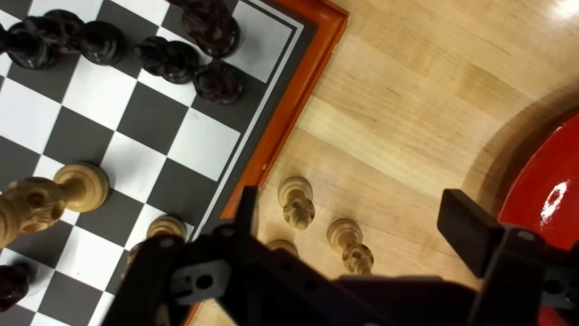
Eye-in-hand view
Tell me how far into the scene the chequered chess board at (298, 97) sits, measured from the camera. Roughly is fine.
24 centimetres or so.
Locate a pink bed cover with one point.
I can't find the pink bed cover in this picture.
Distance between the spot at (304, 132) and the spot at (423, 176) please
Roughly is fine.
Estimated: 10 centimetres.
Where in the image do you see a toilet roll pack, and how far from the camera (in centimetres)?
I can't answer that: there isn't a toilet roll pack in the photo.
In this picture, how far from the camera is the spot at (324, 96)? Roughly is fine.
That's 25 centimetres.
